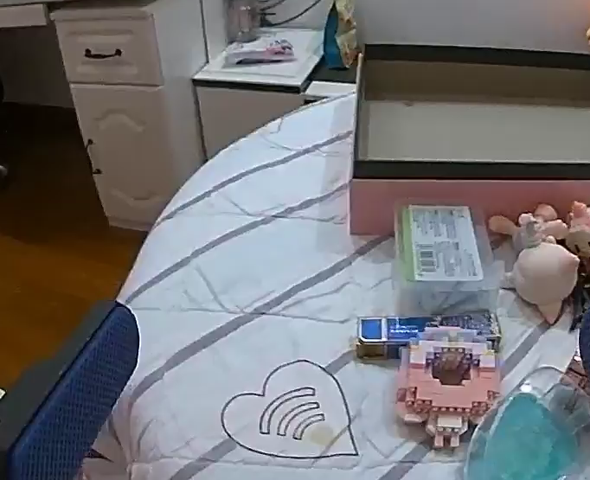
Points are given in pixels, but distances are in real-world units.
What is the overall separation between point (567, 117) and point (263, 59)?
996 mm

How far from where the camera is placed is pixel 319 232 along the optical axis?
0.379m

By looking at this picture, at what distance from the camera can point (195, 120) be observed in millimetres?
1396

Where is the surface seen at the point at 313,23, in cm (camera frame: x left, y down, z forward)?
(-4.9, -65.0, 151.7)

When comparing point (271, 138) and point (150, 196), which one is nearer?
point (271, 138)

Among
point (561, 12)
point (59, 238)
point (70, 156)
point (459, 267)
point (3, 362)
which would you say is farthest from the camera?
point (70, 156)

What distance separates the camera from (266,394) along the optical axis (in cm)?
27.5

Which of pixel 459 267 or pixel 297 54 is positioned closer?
pixel 459 267

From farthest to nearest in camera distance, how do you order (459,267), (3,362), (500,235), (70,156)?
(70,156) > (3,362) > (500,235) > (459,267)

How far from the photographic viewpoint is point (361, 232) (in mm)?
376

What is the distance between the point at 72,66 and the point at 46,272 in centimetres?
57.8

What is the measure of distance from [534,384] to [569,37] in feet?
4.619

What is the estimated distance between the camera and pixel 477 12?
1357 mm

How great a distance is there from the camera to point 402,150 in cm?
45.3

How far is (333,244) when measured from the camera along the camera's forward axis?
1.211 feet

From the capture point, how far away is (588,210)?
1.016 feet

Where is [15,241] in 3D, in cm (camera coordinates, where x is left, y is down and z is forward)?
(87.7, 3.7, 151.1)

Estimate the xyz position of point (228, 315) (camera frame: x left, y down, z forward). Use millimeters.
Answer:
(40, 46, 320)

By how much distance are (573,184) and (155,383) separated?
0.296 meters

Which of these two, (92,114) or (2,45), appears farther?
(2,45)

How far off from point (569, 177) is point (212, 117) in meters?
1.174

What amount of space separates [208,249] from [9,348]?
43.18 inches

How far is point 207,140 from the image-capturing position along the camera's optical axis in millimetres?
1443
